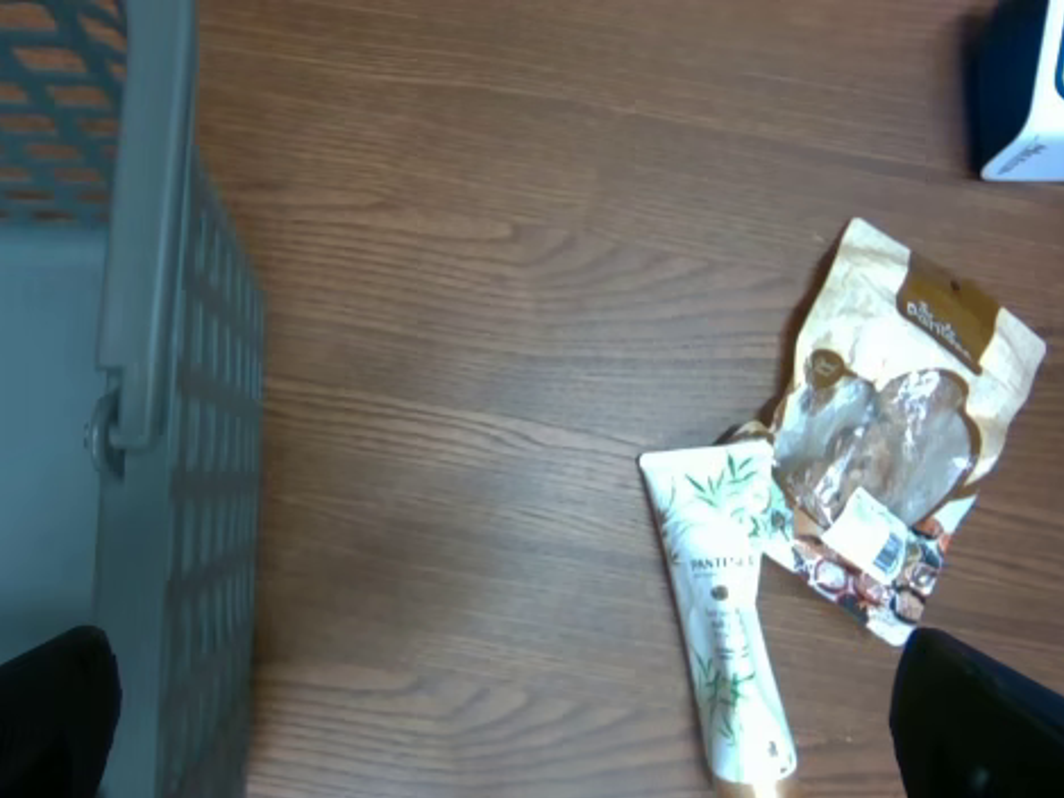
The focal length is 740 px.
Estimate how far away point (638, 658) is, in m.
0.451
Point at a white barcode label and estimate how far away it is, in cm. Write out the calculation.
Location: (865, 533)
Opposite edges: (843, 515), (901, 559)
Apparent span = √((901 - 843)² + (559 - 515)²) = 73 px
Physical span ≈ 4.4 cm
Distance from the camera = focal length × physical span / apparent span = 740 × 4.4 / 73 = 44.6 cm
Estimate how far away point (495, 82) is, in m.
0.477
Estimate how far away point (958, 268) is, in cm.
48.5
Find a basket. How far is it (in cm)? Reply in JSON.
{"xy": [14, 307], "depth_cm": 43.9}
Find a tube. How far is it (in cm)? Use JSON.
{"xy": [720, 502], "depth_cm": 43.0}
